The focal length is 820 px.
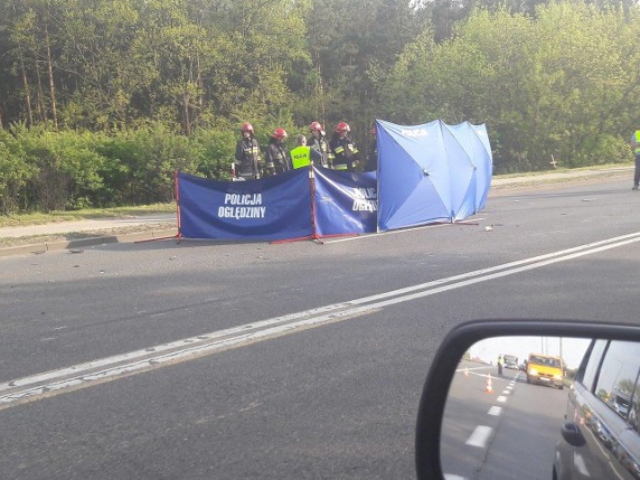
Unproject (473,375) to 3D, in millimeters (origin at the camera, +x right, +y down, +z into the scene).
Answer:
(404, 357, 2196)

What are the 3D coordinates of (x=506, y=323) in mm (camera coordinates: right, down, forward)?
(499, 226, 2246)

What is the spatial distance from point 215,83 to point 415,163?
36116mm

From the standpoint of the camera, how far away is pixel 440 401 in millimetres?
2211

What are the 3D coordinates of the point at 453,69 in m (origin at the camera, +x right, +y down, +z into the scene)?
(8.38, -10.71, 52.34)

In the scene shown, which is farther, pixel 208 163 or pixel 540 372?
pixel 208 163

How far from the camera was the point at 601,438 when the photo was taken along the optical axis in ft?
6.19

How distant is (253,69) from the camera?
50.8 meters

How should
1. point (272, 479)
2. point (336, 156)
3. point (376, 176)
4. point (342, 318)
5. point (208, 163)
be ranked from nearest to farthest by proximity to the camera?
point (272, 479) < point (342, 318) < point (376, 176) < point (336, 156) < point (208, 163)

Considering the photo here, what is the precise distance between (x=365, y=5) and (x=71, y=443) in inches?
2638

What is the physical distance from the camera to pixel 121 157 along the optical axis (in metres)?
23.2

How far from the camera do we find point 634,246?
40.6 ft

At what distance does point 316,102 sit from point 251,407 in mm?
56408

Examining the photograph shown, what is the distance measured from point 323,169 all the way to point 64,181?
30.3 ft

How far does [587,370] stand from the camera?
1992 mm

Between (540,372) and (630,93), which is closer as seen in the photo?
(540,372)

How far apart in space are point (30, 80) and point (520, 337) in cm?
5306

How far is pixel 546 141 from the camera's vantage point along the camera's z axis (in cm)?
5002

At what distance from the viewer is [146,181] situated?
75.7 ft

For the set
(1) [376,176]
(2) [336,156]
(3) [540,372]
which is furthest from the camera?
(2) [336,156]

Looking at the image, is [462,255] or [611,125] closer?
[462,255]

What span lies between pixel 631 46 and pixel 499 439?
5313 cm

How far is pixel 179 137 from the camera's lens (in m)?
23.8
